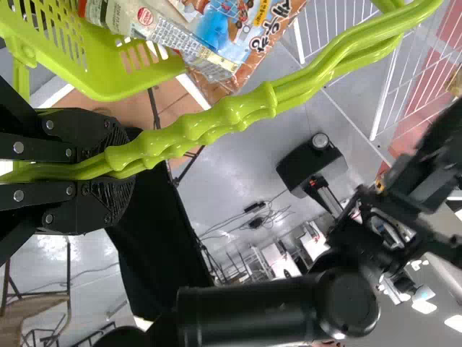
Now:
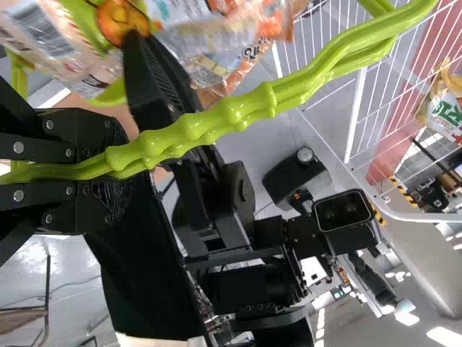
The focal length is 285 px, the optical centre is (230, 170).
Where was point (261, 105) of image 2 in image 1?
moved
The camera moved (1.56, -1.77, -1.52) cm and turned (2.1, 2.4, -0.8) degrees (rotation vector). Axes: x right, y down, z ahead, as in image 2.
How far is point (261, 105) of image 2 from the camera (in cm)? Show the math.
Same point in image 1: it moved, so can't triangulate
Depth by eye ≈ 13.1 cm
